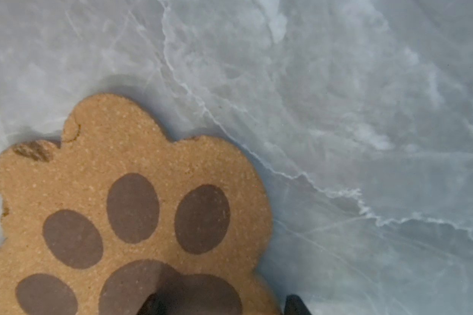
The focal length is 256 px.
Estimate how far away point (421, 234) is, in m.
0.096
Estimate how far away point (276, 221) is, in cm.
9.8
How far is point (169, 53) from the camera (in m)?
0.094
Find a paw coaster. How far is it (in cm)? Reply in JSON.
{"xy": [130, 225], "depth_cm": 9.6}
